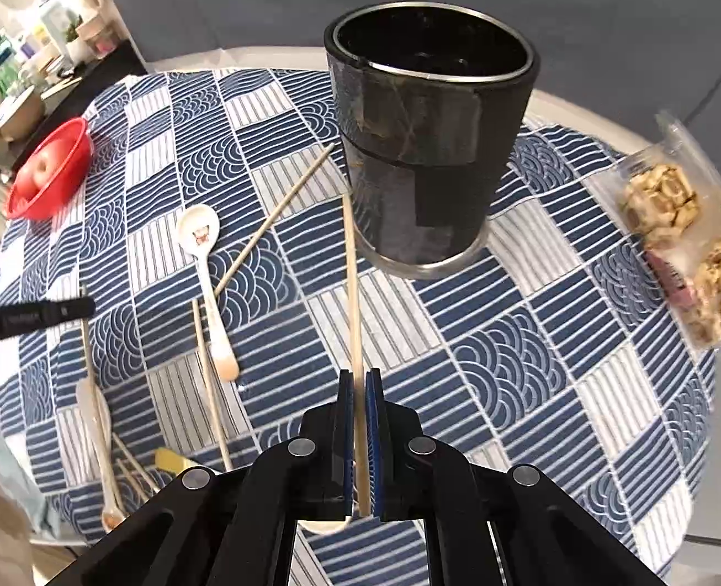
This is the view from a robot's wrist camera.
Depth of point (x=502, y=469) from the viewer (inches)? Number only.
7.6
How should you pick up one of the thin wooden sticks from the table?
Pinch it gently across its narrow width.
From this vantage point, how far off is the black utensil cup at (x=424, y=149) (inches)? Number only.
5.6
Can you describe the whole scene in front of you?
I'm looking down at a rounded table covered with a blue and white patchwork-style cloth, with spoons and thin wooden sticks scattered over it. A dark cylindrical container stands near the back, a red bowl sits at the left, and a clear plastic package of food is at the right. My black gripper reaches in from the bottom, and there is a cluttered counter in the upper left.
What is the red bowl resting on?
The red bowl is resting on the blue and white patterned tablecloth.
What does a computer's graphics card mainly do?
It renders images for the display.
